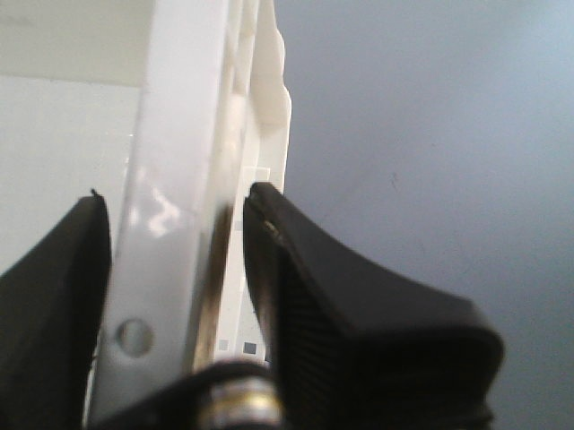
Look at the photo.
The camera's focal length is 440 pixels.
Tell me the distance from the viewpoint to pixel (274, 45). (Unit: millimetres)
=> About 188 mm.
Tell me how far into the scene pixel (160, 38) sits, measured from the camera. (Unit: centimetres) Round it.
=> About 9 cm.
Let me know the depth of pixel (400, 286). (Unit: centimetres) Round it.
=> About 7 cm.
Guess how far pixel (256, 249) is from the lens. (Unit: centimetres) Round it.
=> About 12 cm.
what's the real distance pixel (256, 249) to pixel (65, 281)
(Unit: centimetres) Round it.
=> About 5 cm.
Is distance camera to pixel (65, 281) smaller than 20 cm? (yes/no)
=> Yes.
